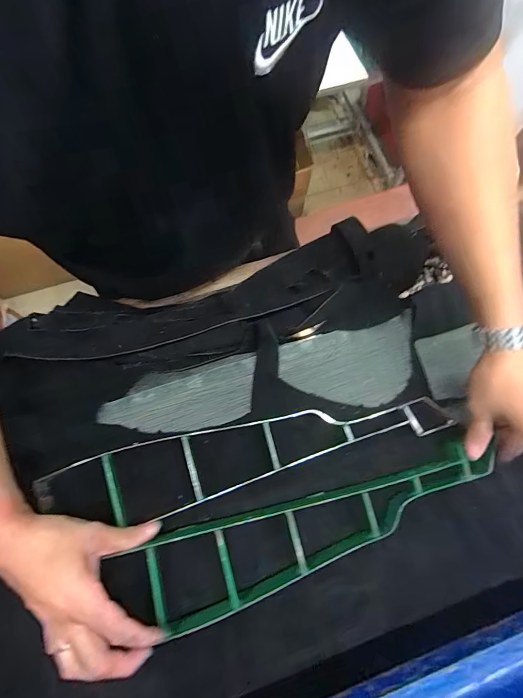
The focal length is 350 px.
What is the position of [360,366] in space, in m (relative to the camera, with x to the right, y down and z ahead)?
(0.134, 0.024, 0.475)

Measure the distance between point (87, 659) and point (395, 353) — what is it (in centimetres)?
46.2

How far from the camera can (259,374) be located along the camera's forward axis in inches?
18.31

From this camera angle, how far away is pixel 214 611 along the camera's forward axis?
1.187 feet

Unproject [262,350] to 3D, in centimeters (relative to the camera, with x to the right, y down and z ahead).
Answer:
(0.2, 0.2, 47.2)

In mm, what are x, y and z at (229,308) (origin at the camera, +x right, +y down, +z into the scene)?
(-45, -57, 497)

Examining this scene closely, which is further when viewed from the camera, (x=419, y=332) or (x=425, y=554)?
(x=419, y=332)

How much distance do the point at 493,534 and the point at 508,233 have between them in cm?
34.5

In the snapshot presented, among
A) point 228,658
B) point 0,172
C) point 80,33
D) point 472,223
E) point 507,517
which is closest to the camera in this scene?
point 80,33

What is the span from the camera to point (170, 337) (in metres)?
0.483

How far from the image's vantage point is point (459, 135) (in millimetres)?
305

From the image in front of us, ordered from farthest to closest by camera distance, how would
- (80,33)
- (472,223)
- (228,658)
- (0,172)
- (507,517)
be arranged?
(507,517)
(228,658)
(472,223)
(0,172)
(80,33)

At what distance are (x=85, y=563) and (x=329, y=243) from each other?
466mm

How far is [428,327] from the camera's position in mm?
491

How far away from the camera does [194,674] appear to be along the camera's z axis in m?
0.370

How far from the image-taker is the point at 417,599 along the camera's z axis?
0.380 meters

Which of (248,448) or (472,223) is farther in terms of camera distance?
(248,448)

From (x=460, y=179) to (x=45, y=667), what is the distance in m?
0.656

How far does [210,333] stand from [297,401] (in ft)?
0.496

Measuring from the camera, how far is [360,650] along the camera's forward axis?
0.357 meters

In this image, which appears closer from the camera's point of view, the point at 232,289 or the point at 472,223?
the point at 472,223

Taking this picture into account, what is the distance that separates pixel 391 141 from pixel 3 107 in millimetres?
1985

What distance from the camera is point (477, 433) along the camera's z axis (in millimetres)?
378
